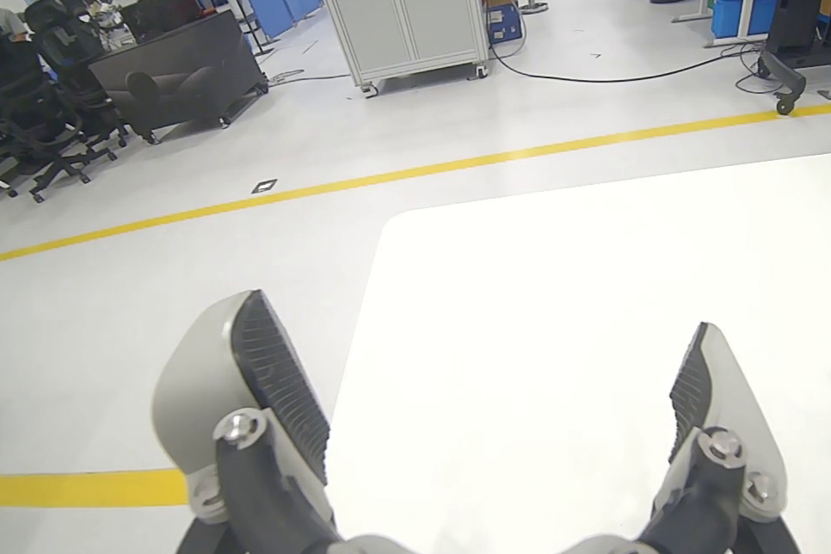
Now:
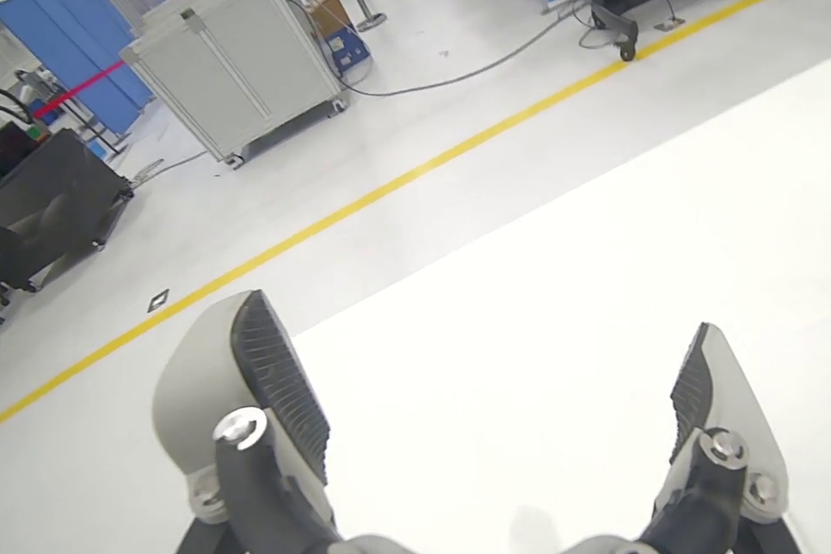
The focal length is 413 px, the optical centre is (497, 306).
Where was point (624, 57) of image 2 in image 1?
[780, 109]
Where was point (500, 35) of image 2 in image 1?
[656, 55]
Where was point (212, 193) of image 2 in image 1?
[340, 112]
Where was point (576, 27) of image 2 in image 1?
[737, 69]
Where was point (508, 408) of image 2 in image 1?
[696, 313]
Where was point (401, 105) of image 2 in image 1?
[540, 88]
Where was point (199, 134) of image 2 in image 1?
[348, 55]
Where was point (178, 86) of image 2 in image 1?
[347, 5]
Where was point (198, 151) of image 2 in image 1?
[338, 73]
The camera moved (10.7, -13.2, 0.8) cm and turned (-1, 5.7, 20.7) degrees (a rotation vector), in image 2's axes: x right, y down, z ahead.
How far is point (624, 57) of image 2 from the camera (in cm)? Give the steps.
Match in image 1: (780, 109)
Lens distortion: too large to triangulate
Depth ~ 187.4 cm
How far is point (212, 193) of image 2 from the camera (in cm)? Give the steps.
Match in image 1: (340, 112)
Lens distortion: too large to triangulate
Depth ~ 269.0 cm
